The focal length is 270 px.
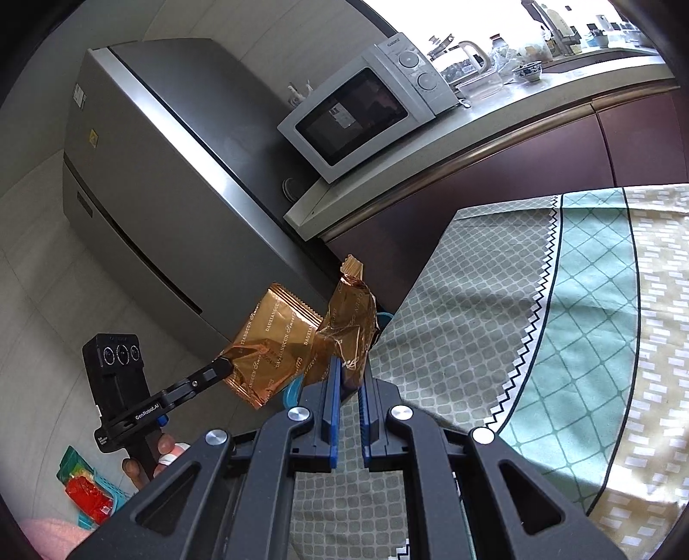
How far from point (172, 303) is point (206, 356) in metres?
0.376

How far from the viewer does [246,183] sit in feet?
1.871

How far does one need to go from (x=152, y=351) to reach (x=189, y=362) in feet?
0.699

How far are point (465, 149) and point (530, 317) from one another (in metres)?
0.385

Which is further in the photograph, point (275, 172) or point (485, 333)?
point (275, 172)

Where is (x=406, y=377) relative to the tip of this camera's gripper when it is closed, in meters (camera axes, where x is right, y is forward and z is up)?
(0.052, 0.098, -0.035)

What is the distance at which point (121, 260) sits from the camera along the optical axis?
799 millimetres

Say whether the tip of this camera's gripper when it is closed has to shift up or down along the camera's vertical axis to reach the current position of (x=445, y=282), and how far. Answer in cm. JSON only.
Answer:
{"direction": "up", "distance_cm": 5.4}

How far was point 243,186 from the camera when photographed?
56.9cm

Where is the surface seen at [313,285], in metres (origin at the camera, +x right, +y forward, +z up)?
(-0.081, 0.645, 0.031)

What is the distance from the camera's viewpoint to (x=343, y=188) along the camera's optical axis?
1.978 ft

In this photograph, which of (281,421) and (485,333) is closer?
(281,421)

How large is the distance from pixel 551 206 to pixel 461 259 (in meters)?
0.130

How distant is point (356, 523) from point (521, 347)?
184 millimetres

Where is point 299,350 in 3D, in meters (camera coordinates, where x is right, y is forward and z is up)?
(-0.041, 0.227, -0.045)

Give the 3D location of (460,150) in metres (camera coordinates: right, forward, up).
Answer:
(0.215, 0.414, 0.280)

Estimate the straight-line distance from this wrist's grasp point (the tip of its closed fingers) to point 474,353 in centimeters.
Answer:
12.3

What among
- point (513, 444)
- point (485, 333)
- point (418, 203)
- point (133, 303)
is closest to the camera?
point (513, 444)

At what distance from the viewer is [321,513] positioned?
17.1 centimetres

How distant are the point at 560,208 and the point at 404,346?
0.233 metres

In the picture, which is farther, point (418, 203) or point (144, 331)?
point (144, 331)

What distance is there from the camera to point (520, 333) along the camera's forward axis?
0.573 ft

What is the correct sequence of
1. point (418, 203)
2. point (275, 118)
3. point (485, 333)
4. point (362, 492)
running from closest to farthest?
point (362, 492) < point (485, 333) < point (418, 203) < point (275, 118)

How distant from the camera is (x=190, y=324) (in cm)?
96.9

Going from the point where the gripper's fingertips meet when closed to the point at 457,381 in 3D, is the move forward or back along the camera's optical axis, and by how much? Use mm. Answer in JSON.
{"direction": "forward", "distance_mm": 59}

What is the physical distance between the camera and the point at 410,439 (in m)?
0.065

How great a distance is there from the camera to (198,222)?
0.568 m
